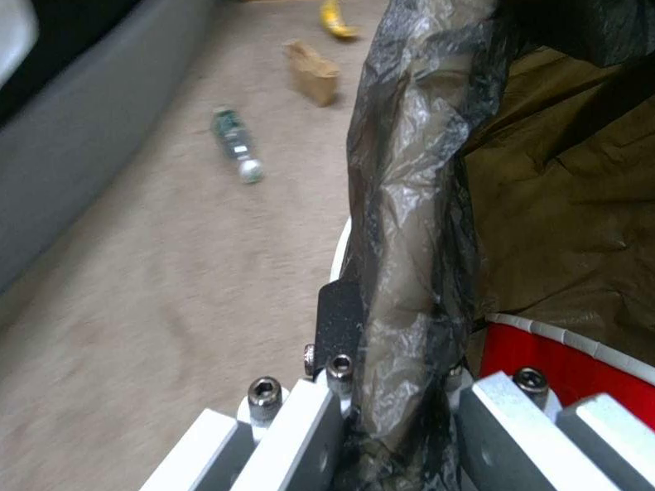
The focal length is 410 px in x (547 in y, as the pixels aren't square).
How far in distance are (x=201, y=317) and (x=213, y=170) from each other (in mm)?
304

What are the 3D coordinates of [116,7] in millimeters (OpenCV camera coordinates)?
(-476, -403, 916)

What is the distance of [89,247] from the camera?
0.782m

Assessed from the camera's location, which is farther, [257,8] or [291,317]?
[257,8]

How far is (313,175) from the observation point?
0.856m

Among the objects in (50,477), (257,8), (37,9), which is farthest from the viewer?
(257,8)

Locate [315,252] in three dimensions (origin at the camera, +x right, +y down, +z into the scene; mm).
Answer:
(-20, 9, 741)

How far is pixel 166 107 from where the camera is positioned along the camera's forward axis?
1.047 metres

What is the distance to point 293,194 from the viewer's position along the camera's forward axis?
2.730 feet

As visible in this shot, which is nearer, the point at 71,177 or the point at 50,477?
the point at 50,477

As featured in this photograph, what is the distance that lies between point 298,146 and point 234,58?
400mm

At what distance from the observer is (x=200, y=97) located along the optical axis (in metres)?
1.059

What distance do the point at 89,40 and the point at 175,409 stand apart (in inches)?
24.58

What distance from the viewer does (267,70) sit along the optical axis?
1.107 meters

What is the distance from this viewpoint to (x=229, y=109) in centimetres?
101.7

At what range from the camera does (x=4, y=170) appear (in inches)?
27.54

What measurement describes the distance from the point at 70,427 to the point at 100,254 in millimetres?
266
